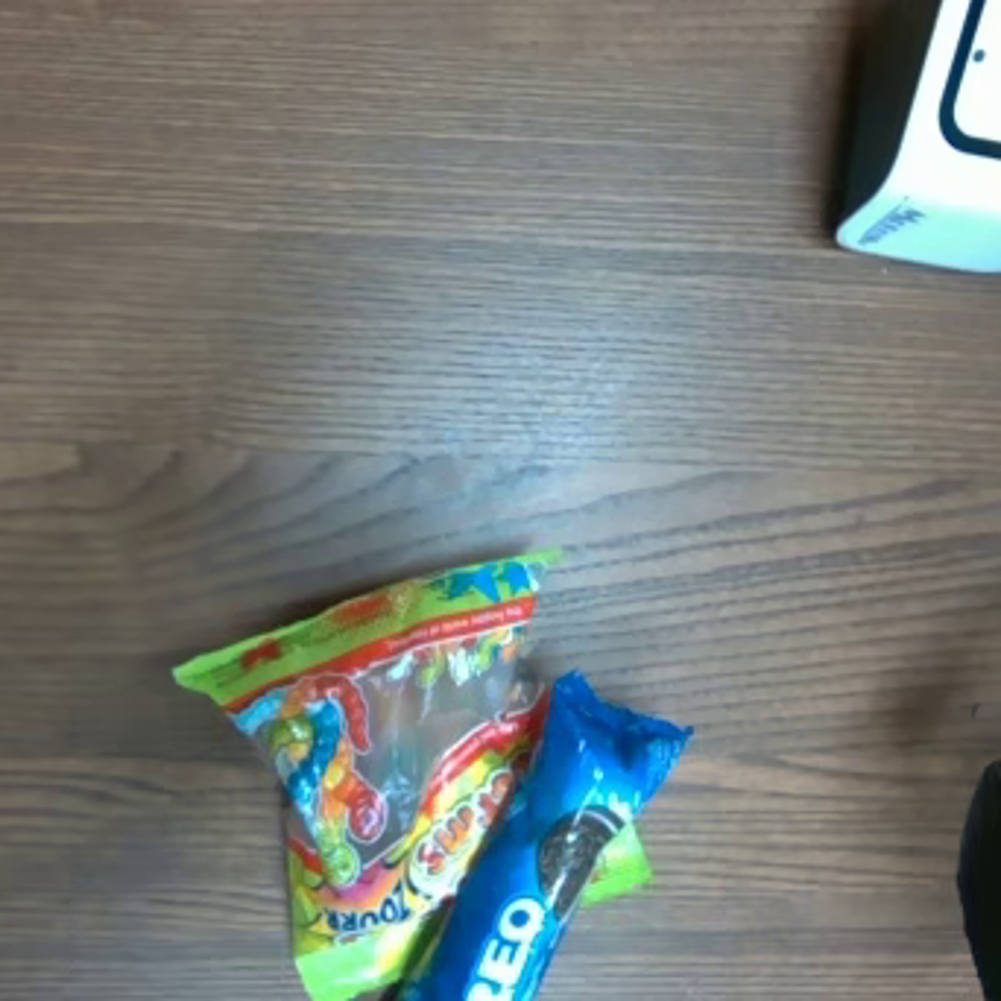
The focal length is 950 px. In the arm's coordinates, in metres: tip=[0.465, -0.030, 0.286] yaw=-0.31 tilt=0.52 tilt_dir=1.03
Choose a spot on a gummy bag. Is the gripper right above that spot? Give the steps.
Gummy bag: pixel (381, 695)
Spot straight below the gripper: (358, 602)
Offset right in the picture ~ 0.008 m
Offset up in the picture ~ -0.030 m
Picture right, in the arm's axes = (cos(yaw), sin(yaw)) = (cos(-0.31), sin(-0.31)) = (0.952, -0.305)
Picture up, in the arm's axes = (-sin(yaw), cos(yaw)) = (0.305, 0.952)
Move = offset right * picture right + offset up * picture up = 0.008 * (0.952, -0.305) + (-0.030) * (0.305, 0.952) = (-0.002, -0.031) m
New position = tip + move = (0.465, -0.030) + (-0.002, -0.031) = (0.463, -0.061) m
Length of the move = sqrt((-0.002)**2 + (-0.031)**2) = 0.031 m
Lined up (within 0.02 m)? 0.031 >= 0.02, so no
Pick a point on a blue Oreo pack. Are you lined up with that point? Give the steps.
Blue Oreo pack: pixel (610, 750)
Spot straight below the gripper: (358, 602)
Offset right in the picture ~ 0.090 m
Offset up in the picture ~ -0.052 m
Picture right, in the arm's axes = (cos(yaw), sin(yaw)) = (cos(-0.31), sin(-0.31)) = (0.952, -0.305)
Picture up, in the arm's axes = (-sin(yaw), cos(yaw)) = (0.305, 0.952)
Move = offset right * picture right + offset up * picture up = 0.090 * (0.952, -0.305) + (-0.052) * (0.305, 0.952) = (0.070, -0.077) m
New position = tip + move = (0.465, -0.030) + (0.070, -0.077) = (0.535, -0.107) m
Length of the move = sqrt(0.070**2 + (-0.077)**2) = 0.104 m
Lined up (within 0.02 m)? 0.104 >= 0.02, so no
